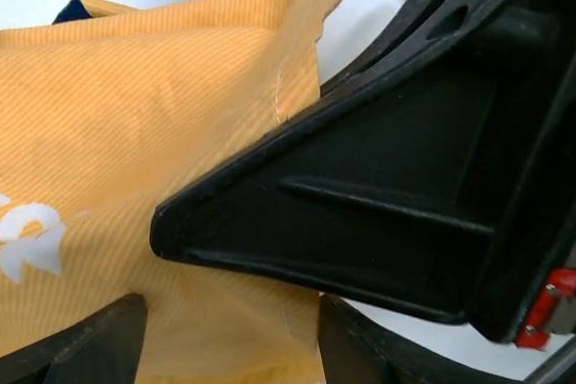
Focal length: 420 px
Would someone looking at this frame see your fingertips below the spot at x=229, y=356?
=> No.
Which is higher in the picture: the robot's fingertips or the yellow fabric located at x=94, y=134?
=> The yellow fabric located at x=94, y=134.
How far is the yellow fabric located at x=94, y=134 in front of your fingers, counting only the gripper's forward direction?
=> 8 cm.
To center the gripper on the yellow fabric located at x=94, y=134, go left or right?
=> Left.
